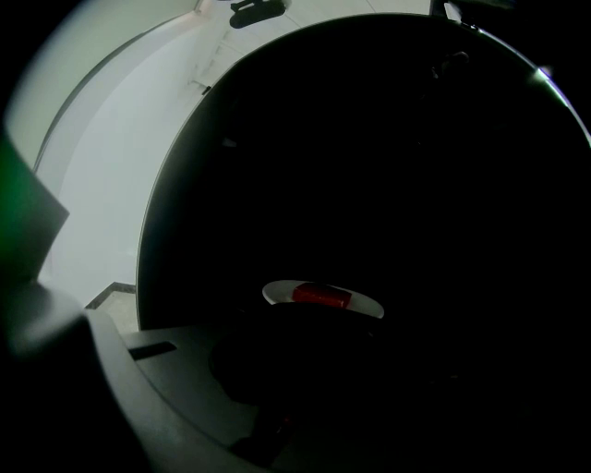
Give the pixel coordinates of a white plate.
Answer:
[279,291]

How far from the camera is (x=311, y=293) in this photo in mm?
147
